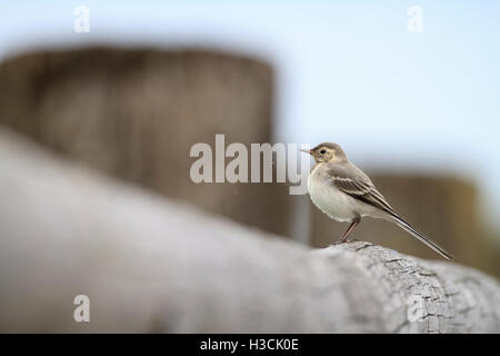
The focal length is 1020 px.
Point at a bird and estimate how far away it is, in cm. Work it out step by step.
Location: (352, 194)
Edges: (301, 150), (451, 259)
Span in pixels = √((451 − 301)² + (259 − 150)²) = 185 px
Physical span ≈ 17.0 cm
Distance from the camera = focal length × physical span ÷ span in pixels = 1020 × 17.0 ÷ 185 = 93.7 cm
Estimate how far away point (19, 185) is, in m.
0.51
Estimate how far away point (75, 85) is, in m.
1.15
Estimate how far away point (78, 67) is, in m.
1.16
